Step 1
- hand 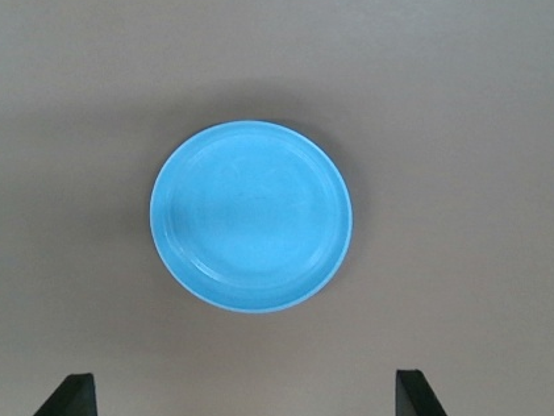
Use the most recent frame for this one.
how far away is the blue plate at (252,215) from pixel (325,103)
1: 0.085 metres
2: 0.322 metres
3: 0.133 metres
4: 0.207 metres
3

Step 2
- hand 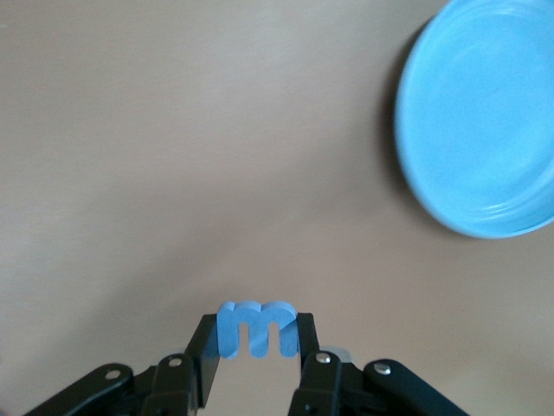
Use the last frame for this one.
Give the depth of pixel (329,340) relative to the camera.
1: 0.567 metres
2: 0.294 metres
2

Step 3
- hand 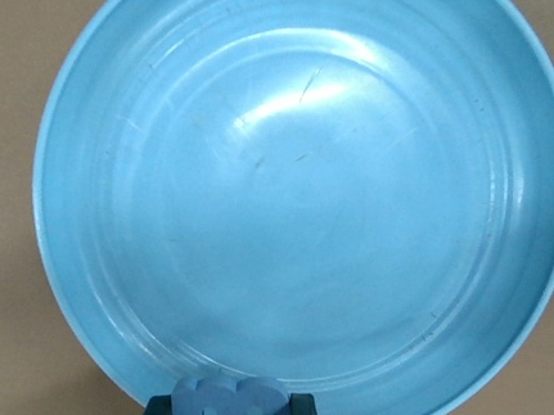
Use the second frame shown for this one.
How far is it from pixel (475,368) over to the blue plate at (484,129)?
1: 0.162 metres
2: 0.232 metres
2

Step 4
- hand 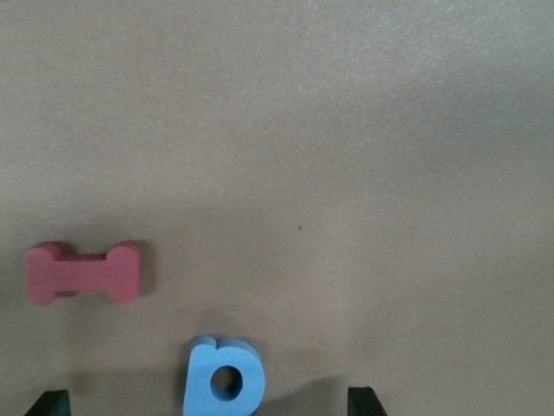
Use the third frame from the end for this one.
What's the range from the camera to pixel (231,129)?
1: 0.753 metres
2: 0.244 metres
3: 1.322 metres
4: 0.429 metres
2

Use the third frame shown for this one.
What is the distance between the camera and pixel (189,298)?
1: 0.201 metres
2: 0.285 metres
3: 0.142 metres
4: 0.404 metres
1

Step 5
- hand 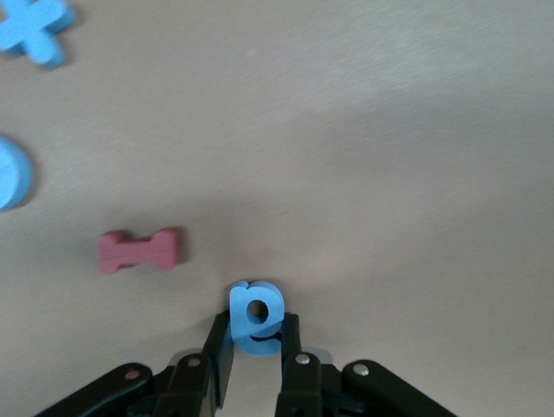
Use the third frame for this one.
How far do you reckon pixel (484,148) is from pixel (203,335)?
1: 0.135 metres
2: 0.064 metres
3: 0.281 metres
1

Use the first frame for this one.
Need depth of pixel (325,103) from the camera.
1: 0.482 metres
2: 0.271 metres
1

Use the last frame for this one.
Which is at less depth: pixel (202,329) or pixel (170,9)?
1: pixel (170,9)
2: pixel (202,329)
1

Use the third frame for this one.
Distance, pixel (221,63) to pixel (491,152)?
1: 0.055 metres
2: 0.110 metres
2

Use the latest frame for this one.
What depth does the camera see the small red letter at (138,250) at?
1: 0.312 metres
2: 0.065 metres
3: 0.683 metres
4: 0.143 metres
4

